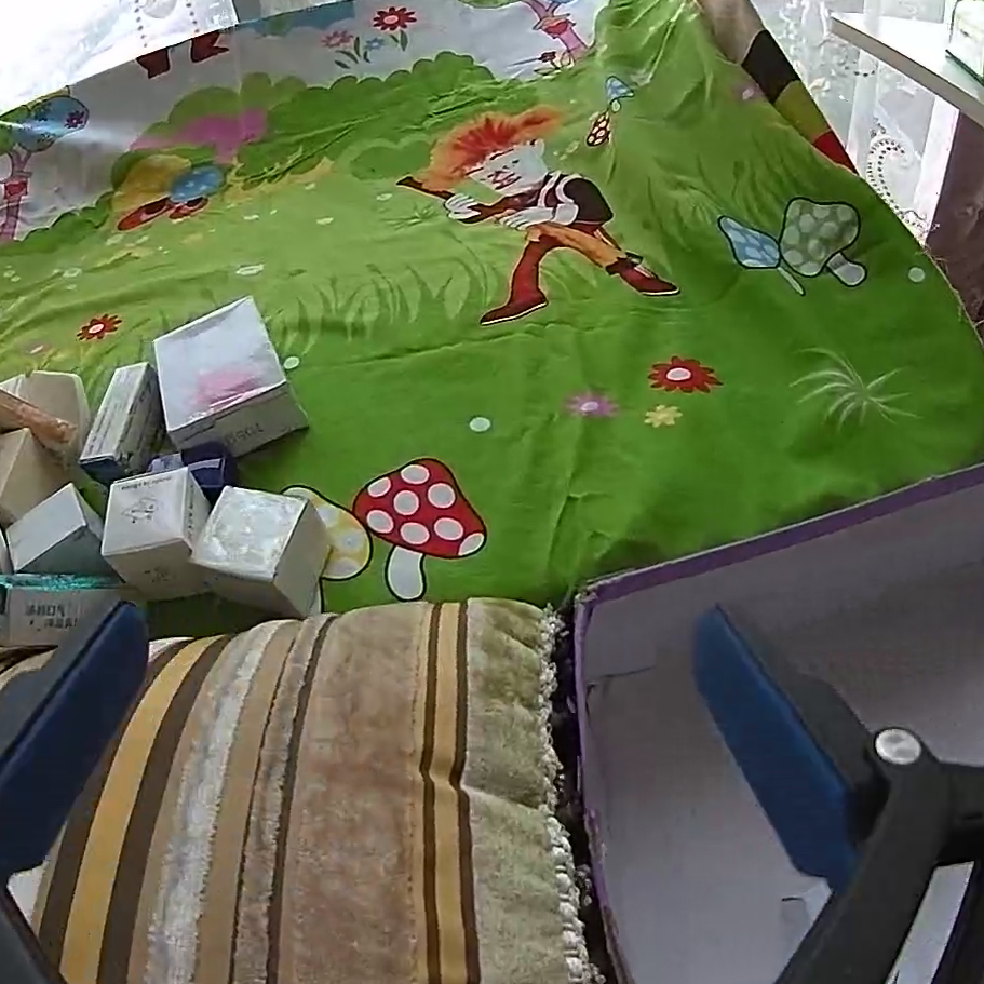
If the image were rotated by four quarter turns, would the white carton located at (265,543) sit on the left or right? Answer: left
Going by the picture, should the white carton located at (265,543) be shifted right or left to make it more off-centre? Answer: left
